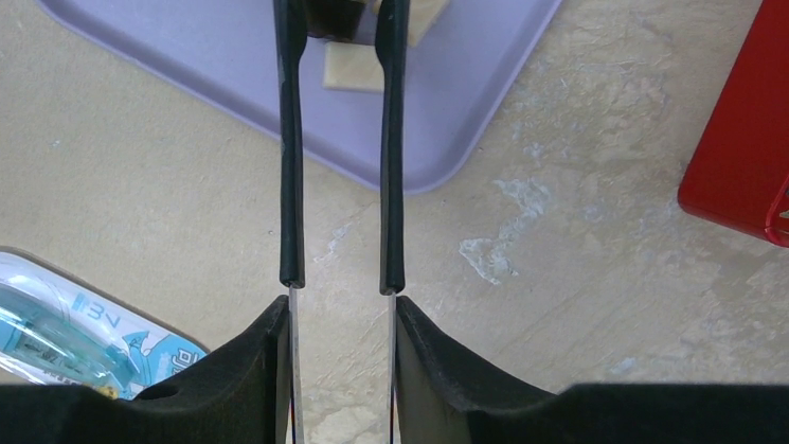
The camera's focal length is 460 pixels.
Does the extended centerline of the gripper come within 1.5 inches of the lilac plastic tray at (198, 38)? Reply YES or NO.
NO.
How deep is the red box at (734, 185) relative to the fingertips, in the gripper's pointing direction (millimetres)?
Approximately 72 millimetres.
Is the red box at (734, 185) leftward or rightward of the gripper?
Right.
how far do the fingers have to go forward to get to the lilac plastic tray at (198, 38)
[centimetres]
Approximately 13.0 centimetres.
